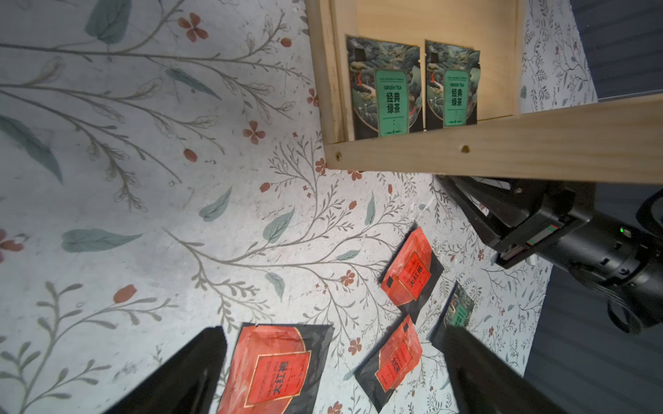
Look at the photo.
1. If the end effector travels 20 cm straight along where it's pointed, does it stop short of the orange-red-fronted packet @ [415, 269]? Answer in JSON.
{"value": false}
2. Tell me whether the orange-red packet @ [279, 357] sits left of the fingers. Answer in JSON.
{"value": true}
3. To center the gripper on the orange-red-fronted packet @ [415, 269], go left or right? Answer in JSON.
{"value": "right"}
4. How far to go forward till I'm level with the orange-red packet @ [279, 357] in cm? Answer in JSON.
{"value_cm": 5.6}
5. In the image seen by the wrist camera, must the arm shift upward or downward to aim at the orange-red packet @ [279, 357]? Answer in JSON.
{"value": "down"}
